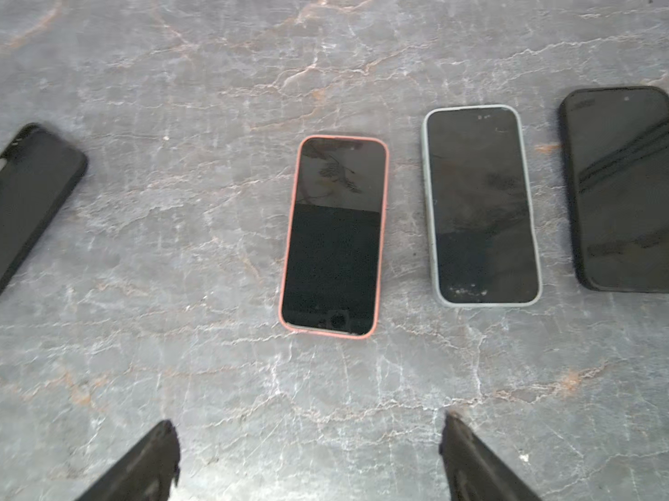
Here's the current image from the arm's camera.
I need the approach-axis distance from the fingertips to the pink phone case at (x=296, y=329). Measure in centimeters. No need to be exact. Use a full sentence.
Along where the gripper points, the separation between its tips and the pink phone case at (x=296, y=329) is 13cm.
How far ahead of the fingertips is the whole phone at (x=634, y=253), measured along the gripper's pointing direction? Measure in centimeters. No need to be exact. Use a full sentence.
Ignoring sideways offset, the whole phone at (x=634, y=253) is ahead of the fingertips along the gripper's axis by 13cm.
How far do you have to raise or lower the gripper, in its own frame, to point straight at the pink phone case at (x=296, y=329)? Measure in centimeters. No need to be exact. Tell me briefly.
Go 6cm down.
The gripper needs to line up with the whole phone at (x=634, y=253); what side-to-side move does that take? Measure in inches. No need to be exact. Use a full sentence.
The side-to-side move that centers the gripper on the whole phone at (x=634, y=253) is 9in to the right.
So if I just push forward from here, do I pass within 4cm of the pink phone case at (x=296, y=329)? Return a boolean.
False
